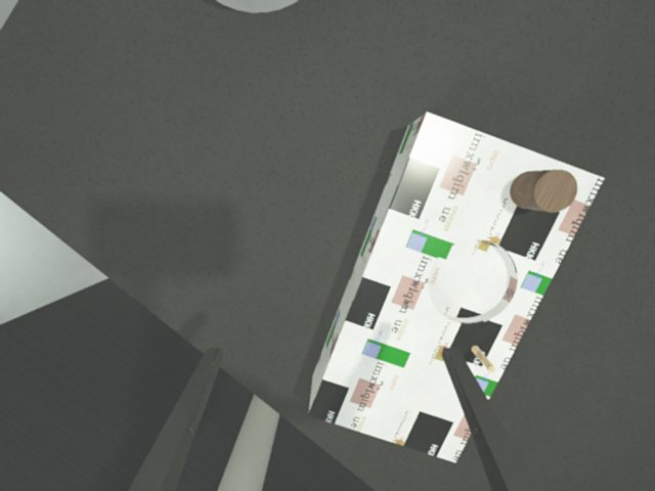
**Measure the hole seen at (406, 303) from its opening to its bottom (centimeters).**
approximately 0.3 cm

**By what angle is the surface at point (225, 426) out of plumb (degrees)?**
approximately 0 deg

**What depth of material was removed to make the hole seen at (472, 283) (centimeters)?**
approximately 0.8 cm

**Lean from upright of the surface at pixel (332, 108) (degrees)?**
approximately 90 deg

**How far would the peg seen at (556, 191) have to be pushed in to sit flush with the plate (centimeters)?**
approximately 2.2 cm

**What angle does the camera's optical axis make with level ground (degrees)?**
approximately 78 deg

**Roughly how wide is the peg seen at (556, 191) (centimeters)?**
approximately 2.1 cm

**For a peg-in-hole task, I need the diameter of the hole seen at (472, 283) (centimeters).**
approximately 5.3 cm

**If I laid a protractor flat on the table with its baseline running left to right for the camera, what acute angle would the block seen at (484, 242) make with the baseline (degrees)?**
approximately 71 deg

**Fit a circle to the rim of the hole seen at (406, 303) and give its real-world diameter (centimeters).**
approximately 0.5 cm

